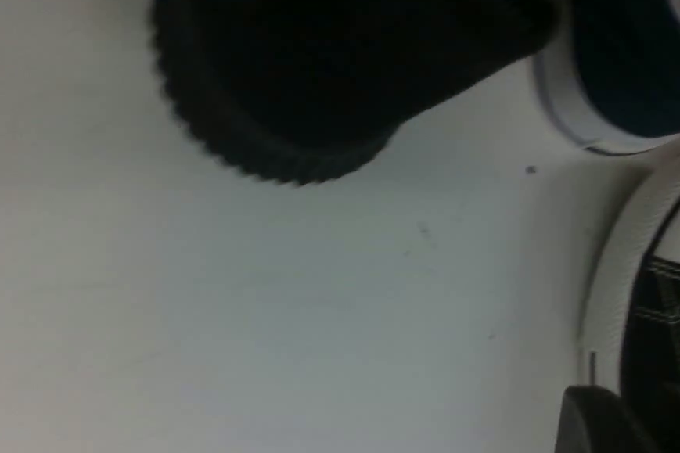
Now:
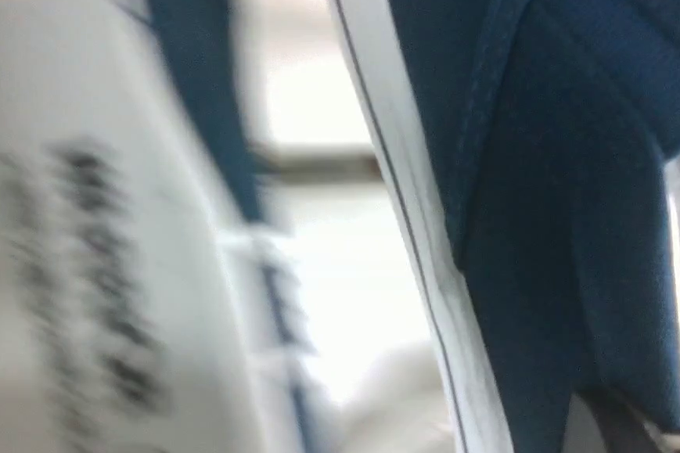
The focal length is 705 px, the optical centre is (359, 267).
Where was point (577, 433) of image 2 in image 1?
on the gripper
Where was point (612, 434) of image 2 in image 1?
on the gripper
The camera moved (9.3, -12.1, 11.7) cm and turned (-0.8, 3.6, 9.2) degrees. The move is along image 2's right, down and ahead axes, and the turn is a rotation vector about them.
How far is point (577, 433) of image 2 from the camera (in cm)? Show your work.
In image 1: it moves with the camera, so can't triangulate
Estimated depth ≈ 10.9 cm
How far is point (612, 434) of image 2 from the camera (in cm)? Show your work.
In image 1: it moves with the camera, so can't triangulate
Estimated depth ≈ 9.9 cm
